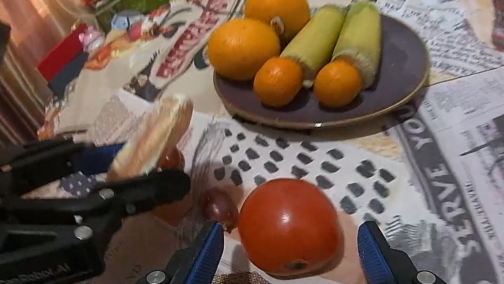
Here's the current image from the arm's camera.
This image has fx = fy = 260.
Q1. Horizontally in the photo, is the path from the newspaper-print cloth at (499,161) to the tomato at (288,224) to the right or to the left?
(A) left
(B) right
A1. (A)

Q2. Looking at the gripper camera image, is the tomato at (288,224) wider than 3 centimetres?
(A) No
(B) Yes
A2. (B)

Q3. in the frame, does the newspaper-print cloth at (499,161) sit left or right of the dark round plate at (405,62)?
(A) right
(B) left
A3. (A)

Q4. vertically in the picture, does the tomato at (288,224) go down or up to reach the newspaper-print cloth at (499,161)?
(A) up
(B) down
A4. (A)

Q5. The tomato at (288,224) is the goal; which way does the dark round plate at (405,62) move relative to the camera: farther or closer?
(A) farther
(B) closer
A5. (B)

